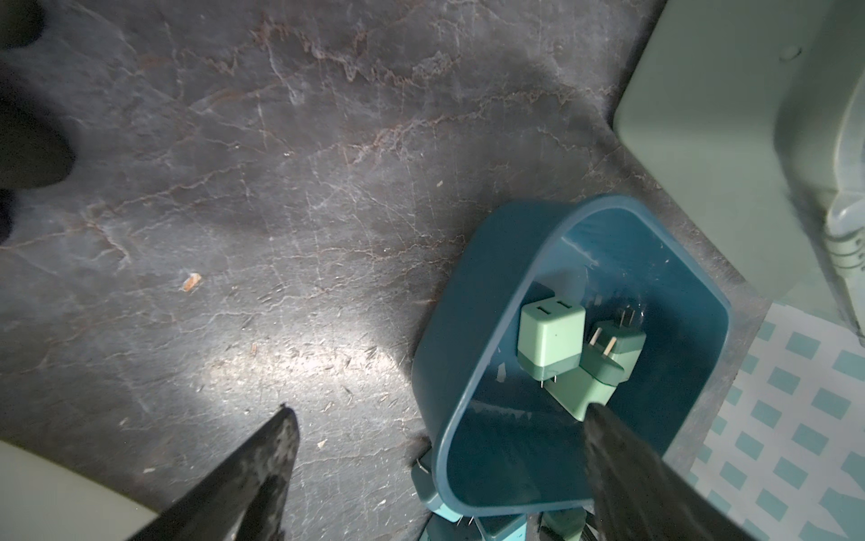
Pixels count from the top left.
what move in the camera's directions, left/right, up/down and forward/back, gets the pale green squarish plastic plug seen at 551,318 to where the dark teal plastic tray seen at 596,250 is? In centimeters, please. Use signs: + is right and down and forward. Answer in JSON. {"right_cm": 4.3, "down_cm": -4.2, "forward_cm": 2.6}
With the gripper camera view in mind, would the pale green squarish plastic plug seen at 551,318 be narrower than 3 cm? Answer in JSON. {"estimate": false}
